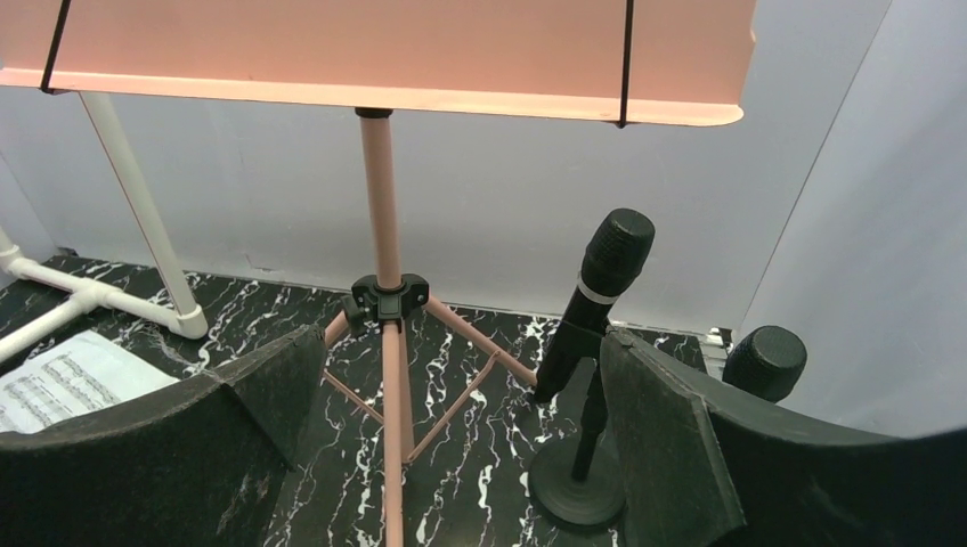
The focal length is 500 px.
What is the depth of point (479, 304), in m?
0.83
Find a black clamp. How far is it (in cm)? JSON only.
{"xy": [378, 304], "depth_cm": 38.4}
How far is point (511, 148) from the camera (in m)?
0.67
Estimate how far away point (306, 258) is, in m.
0.82
